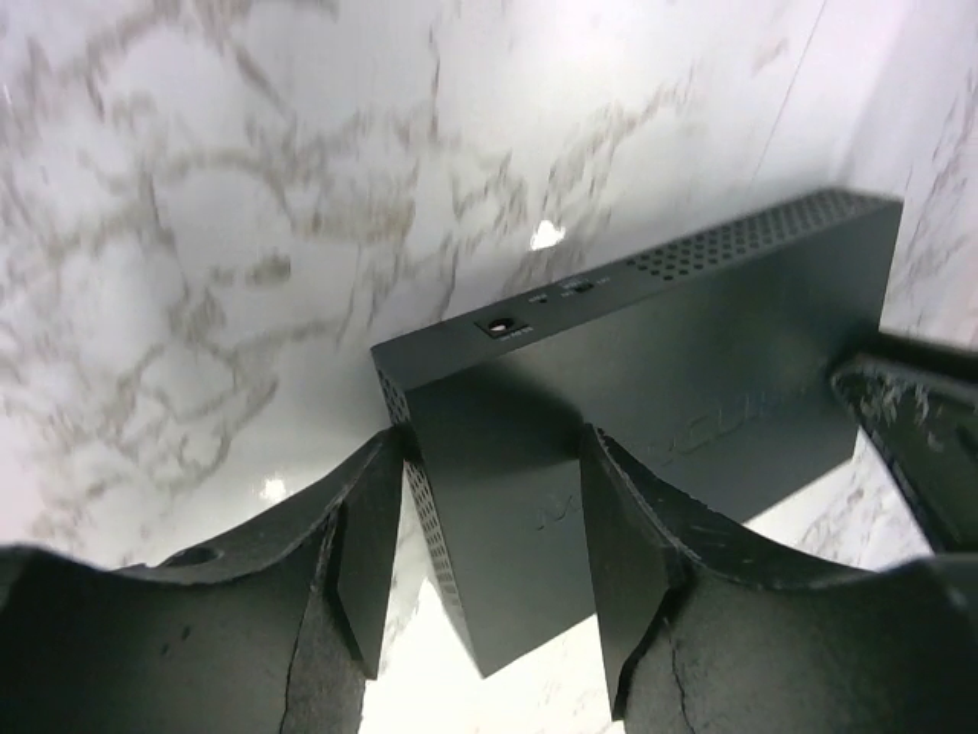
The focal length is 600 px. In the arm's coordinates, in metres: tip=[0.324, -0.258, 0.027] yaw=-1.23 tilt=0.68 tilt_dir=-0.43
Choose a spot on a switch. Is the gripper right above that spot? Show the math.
Switch: pixel (673, 367)
Spot straight below the gripper: (491, 444)
Error right in the image: about 0.048 m
Error up in the image: about 0.014 m
Image right, in the arm's axes = (cos(yaw), sin(yaw)) = (cos(-1.23), sin(-1.23)) = (0.334, -0.942)
Image up, in the arm's axes = (-sin(yaw), cos(yaw)) = (0.942, 0.334)
Move = error right * image right + error up * image up = 0.048 * (0.334, -0.942) + 0.014 * (0.942, 0.334) = (0.029, -0.041) m
Target = tip + move = (0.324, -0.258) + (0.029, -0.041) = (0.353, -0.299) m
Length of the move = sqrt(0.029^2 + (-0.041)^2) = 0.050 m
Lined up (within 0.02 m)? 0.050 >= 0.02, so no
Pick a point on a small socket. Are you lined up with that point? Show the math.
Small socket: pixel (501, 324)
Spot straight below the gripper: (491, 444)
Error right in the image: about 0.006 m
Error up in the image: about 0.029 m
Image right, in the arm's axes = (cos(yaw), sin(yaw)) = (cos(-1.23), sin(-1.23)) = (0.334, -0.942)
Image up, in the arm's axes = (-sin(yaw), cos(yaw)) = (0.942, 0.334)
Move = error right * image right + error up * image up = 0.006 * (0.334, -0.942) + 0.029 * (0.942, 0.334) = (0.029, 0.004) m
Target = tip + move = (0.324, -0.258) + (0.029, 0.004) = (0.353, -0.254) m
Length of the move = sqrt(0.029^2 + 0.004^2) = 0.029 m
Lined up (within 0.02 m)? 0.029 >= 0.02, so no
